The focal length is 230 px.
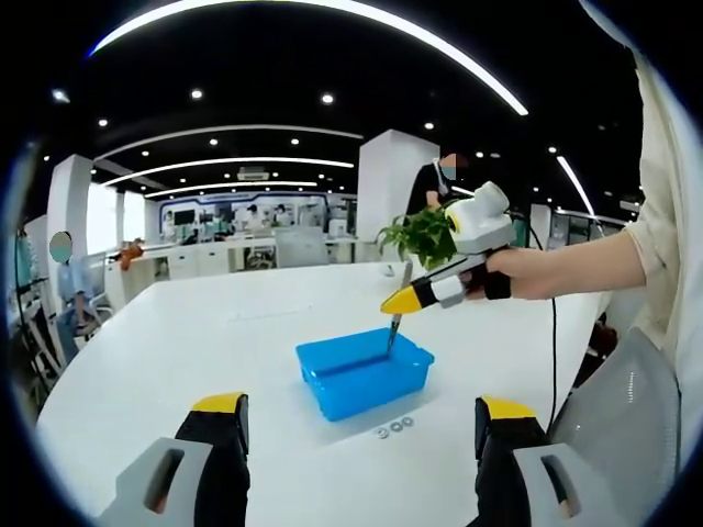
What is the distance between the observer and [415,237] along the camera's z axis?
74.8cm

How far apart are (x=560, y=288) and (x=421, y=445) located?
0.769 feet

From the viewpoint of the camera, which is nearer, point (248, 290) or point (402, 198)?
point (248, 290)

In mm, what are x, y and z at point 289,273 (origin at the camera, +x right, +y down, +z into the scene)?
(-337, -51, 1007)

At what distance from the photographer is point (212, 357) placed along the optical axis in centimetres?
34.5

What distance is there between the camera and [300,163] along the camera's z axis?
14.980ft

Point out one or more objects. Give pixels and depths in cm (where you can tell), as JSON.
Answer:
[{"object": "table washers", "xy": [394, 426], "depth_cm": 24.4}, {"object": "container", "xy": [363, 374], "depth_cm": 34.3}, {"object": "tweezers", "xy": [392, 331]}]

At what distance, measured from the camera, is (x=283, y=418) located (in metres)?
0.243

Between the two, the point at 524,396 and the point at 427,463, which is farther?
the point at 524,396

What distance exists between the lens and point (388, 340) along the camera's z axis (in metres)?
0.389

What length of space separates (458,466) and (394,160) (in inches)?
133.64

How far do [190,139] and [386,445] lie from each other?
471.6cm

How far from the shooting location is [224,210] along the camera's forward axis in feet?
14.365

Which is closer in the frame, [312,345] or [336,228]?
[312,345]

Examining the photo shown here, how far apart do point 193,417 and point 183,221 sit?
5.799 m

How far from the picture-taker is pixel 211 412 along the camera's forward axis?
0.072 meters

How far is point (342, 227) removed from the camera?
3.579 meters

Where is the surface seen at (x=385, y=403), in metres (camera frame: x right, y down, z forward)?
(0.028, 0.160, 0.285)
